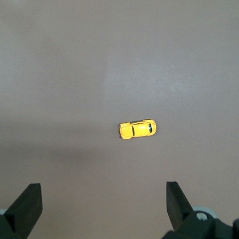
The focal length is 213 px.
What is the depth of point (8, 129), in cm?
63.9
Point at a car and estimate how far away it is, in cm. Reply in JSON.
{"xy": [137, 128], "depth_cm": 60.2}
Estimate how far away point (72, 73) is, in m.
0.633
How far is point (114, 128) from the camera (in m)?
0.638
